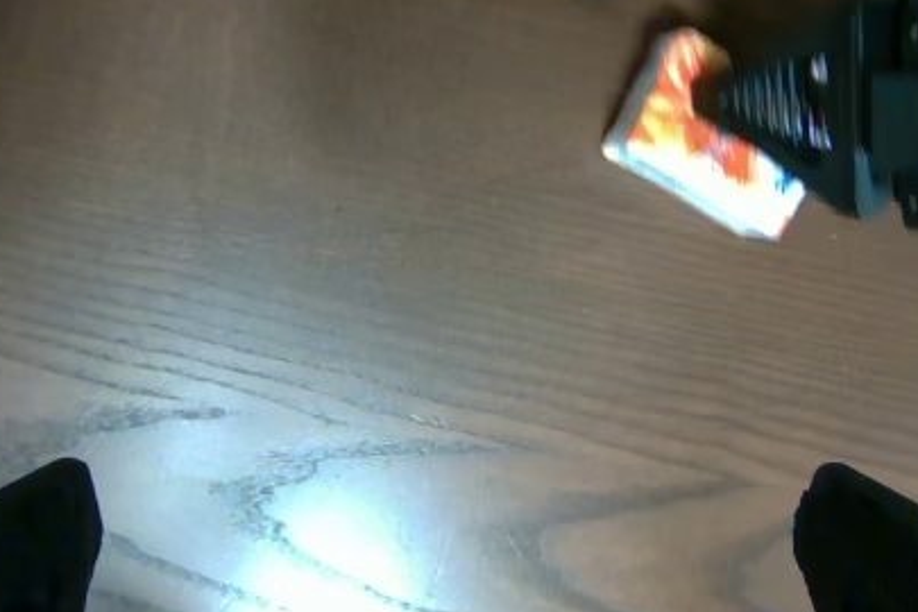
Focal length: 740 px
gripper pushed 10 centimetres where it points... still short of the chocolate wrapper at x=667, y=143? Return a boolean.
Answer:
True
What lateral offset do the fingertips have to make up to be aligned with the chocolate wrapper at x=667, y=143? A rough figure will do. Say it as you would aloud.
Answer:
Nine centimetres to the right.
